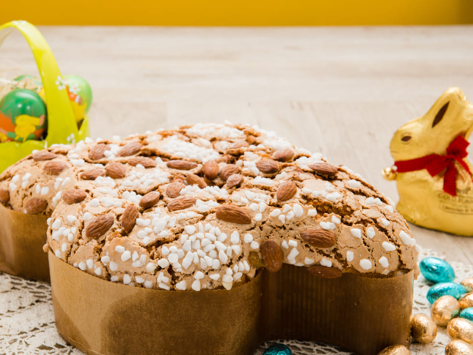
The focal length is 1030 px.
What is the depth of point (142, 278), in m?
0.591
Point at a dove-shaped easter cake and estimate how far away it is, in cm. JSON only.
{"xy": [211, 246], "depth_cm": 59.4}
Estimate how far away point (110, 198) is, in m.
0.634
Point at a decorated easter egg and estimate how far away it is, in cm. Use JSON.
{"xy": [20, 116], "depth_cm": 76.0}
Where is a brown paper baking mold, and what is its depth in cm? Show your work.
Position in the image: (225, 317)
Endpoints: (56, 322), (411, 310)
Size in pixels = √((411 − 56)² + (322 − 310)²) = 355 px
True size ≈ 21.1 cm
Distance from the camera = focal length × true size ÷ size in pixels = 1030 × 21.1 ÷ 355 = 61.2 cm
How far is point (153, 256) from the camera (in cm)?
59.5
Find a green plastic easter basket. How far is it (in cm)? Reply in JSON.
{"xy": [57, 106], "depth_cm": 76.5}
